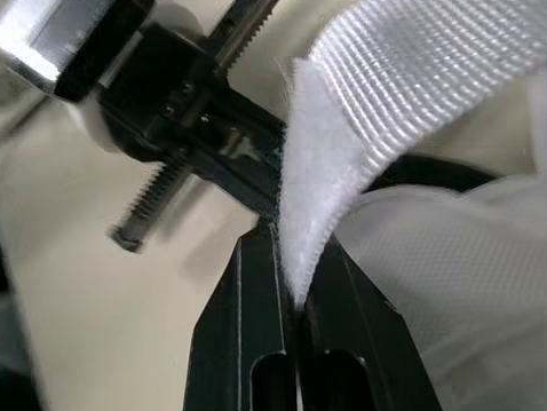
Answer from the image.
Estimate the distance between the camera and the white woven strap at pixel (434, 55). In millimeters, please.
=> Looks like 63 millimetres.
So how far is pixel (251, 266) from pixel (510, 17) in millimeters?
=> About 52 millimetres apart.
Answer this for the image: pixel (533, 205) closer to the camera than pixel (246, 113)? True or false?
=> True.
